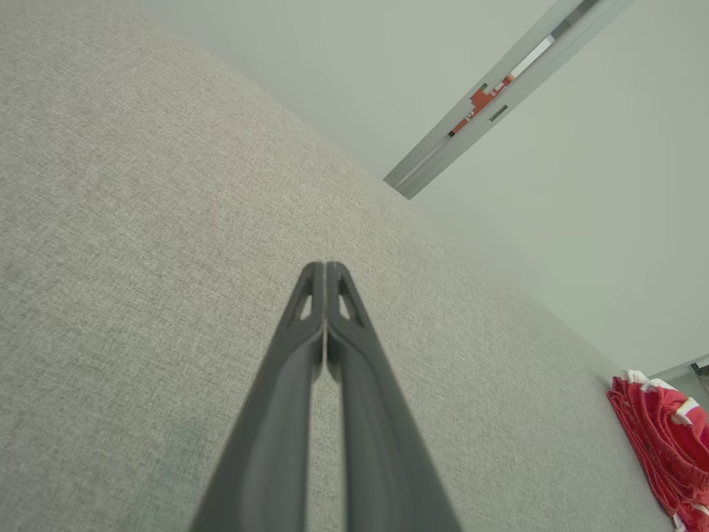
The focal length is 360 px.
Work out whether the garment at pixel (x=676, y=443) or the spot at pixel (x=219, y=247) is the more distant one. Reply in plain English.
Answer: In this photo, of the garment at pixel (x=676, y=443) and the spot at pixel (x=219, y=247), the more distant one is the garment at pixel (x=676, y=443).
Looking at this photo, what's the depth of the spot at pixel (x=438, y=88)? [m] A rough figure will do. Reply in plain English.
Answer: The image puts the spot at pixel (x=438, y=88) at a depth of 0.66 m.
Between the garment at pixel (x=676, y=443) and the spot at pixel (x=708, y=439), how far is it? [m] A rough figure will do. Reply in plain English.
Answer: Measured point to point, the spot at pixel (x=708, y=439) and the garment at pixel (x=676, y=443) are 0.04 m apart.
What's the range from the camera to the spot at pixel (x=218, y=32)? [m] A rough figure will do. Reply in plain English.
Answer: Judging by eye, the spot at pixel (x=218, y=32) is 0.62 m from the camera.
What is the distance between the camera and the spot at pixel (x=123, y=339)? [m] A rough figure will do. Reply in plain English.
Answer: The depth of the spot at pixel (x=123, y=339) is 0.16 m.
